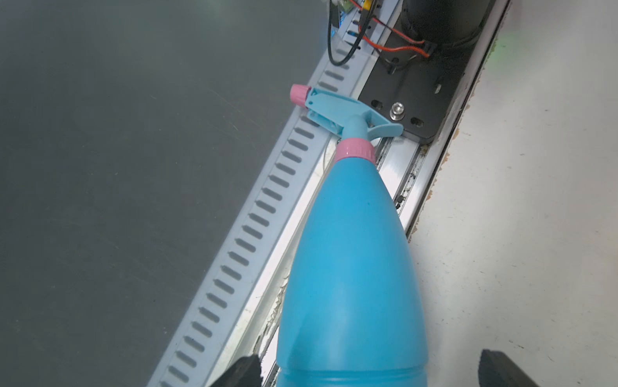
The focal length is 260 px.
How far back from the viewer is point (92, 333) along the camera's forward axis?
223 mm

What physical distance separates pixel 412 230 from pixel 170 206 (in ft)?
0.651

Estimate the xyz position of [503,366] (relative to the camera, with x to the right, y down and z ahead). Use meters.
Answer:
(0.058, 0.049, 0.069)

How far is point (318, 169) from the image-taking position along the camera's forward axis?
0.216m

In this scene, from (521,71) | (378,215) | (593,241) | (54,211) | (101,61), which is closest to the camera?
(378,215)

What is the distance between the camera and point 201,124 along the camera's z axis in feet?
0.821

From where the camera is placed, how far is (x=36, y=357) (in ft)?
0.744

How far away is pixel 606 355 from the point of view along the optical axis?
14.4 cm

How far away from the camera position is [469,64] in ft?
0.700

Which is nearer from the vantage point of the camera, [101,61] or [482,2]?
[482,2]

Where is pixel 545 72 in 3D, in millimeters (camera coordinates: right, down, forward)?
(199, -95, 201)

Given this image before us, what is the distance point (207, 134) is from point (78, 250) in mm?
137

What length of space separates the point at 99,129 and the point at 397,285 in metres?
0.288

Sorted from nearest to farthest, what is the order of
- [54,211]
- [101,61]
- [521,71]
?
1. [521,71]
2. [54,211]
3. [101,61]

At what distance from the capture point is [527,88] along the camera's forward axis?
20.1 centimetres

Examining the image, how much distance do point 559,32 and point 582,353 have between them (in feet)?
0.793

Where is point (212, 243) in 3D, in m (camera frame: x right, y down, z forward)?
(-0.075, 0.039, 0.221)

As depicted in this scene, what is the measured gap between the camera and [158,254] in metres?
0.228

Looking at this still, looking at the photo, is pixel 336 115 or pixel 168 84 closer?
pixel 336 115

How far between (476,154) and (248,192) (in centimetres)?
18.6

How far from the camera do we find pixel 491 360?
7.2cm

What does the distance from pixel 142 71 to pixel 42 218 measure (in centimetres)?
14.6

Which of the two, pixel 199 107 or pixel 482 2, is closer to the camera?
pixel 482 2
